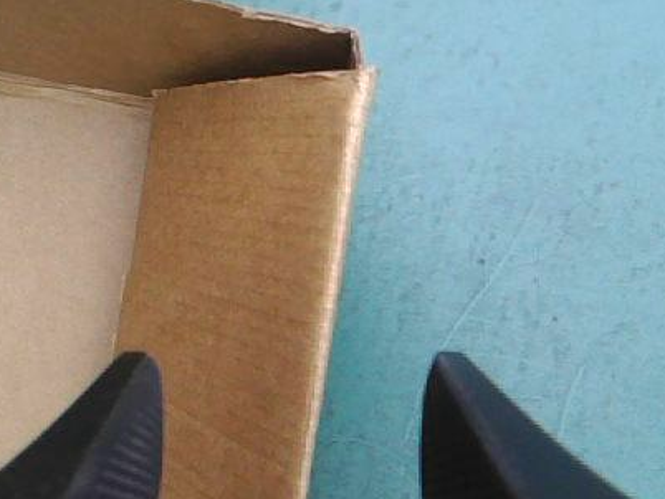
Which way is the box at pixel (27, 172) from the gripper, left or right? Answer in a sentence.
The box lies to the gripper's left.

Along the gripper's forward direction, how far do the fingertips have left to the box? Answer in a sentence.
For the fingertips to be even with the box, the arm must advance 177 millimetres.

